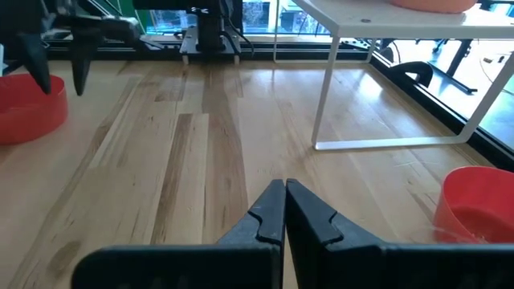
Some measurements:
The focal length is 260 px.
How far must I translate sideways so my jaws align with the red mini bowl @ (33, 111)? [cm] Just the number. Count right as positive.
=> -29
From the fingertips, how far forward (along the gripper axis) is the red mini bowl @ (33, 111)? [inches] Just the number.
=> 8
